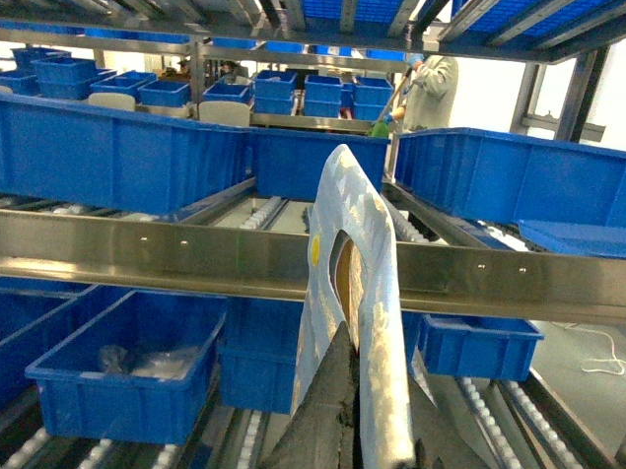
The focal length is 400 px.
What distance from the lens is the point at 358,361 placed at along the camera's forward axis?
0.252 feet

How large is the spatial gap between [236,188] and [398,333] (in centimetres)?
86.6

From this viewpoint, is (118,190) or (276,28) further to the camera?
(276,28)

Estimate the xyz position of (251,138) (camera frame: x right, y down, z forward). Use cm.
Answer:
(-14.6, -23.1, 95.8)

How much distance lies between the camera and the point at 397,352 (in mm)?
74

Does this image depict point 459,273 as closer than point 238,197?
Yes

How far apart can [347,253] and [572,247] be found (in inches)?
24.39

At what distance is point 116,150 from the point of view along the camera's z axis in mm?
654

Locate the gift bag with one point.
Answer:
(357, 294)

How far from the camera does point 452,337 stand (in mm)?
1121

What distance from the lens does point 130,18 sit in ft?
3.926

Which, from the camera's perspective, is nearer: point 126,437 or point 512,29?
point 126,437

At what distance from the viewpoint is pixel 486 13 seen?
103.4cm

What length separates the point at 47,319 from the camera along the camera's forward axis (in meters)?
1.046

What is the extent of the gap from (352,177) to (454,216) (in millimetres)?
737

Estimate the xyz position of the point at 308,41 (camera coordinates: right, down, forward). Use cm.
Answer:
(-1.4, -57.7, 119.4)

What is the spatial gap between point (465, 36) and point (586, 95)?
39.0 cm

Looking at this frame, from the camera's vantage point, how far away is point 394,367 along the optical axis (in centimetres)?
7.3
